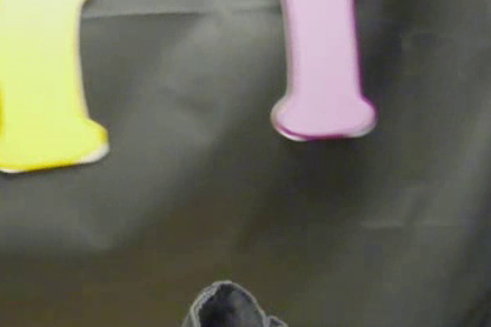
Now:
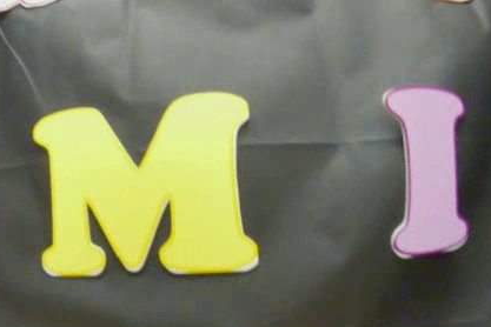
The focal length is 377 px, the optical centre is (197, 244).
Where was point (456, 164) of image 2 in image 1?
[354, 39]
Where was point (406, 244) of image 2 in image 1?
[294, 122]
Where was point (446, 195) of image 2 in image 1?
[343, 72]
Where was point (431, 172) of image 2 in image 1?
[323, 47]
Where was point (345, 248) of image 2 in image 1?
[213, 126]
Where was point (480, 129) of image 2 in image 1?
[384, 12]
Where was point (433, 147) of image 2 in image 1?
[324, 18]
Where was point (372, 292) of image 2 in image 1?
[255, 184]
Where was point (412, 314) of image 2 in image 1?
[310, 213]
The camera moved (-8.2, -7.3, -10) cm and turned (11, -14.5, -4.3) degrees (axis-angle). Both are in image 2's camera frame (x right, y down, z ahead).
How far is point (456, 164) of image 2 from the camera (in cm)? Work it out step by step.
Match in image 1: (354, 39)
Lens distortion: too large to triangulate
Depth ≈ 51.3 cm
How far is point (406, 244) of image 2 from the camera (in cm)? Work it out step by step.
Match in image 1: (294, 122)
Lens distortion: too large to triangulate
Depth ≈ 53.5 cm
